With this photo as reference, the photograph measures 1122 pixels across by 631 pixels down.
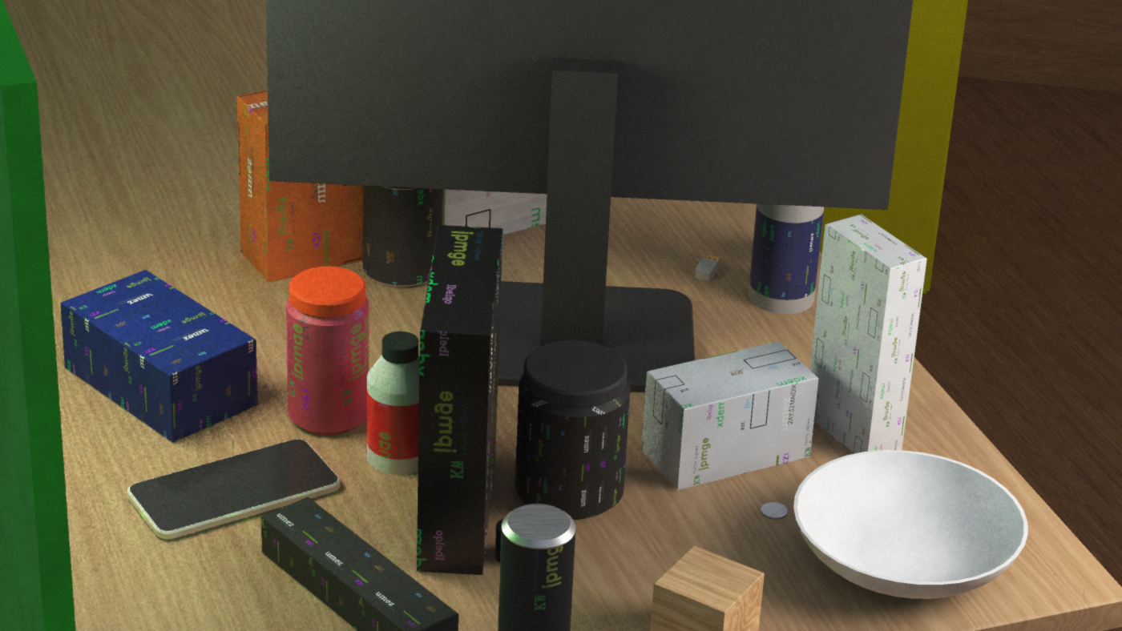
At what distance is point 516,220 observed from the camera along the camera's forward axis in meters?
2.44

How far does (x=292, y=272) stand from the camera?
7.730 ft

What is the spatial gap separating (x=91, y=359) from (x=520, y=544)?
546 mm

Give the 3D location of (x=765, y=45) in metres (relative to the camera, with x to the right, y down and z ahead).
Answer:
(0.172, -0.227, 2.126)

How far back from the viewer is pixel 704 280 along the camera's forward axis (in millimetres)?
2384

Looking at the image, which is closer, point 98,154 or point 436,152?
point 436,152

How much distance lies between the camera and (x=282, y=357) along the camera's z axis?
2235 millimetres

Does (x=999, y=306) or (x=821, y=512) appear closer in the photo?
(x=821, y=512)

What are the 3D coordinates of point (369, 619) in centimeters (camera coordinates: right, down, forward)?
(-14.2, 22.6, 188.2)

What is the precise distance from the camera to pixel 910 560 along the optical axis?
2003 mm

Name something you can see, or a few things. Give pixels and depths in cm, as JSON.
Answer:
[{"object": "box", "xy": [865, 334], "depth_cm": 208.2}]

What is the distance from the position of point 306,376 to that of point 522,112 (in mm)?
293

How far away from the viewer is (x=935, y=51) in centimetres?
376.1

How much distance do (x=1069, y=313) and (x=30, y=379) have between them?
2651 mm

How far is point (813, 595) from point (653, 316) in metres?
0.42

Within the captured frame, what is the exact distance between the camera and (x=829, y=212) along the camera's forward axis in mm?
3919

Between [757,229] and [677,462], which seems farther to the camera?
[757,229]

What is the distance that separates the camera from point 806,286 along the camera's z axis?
91.71 inches
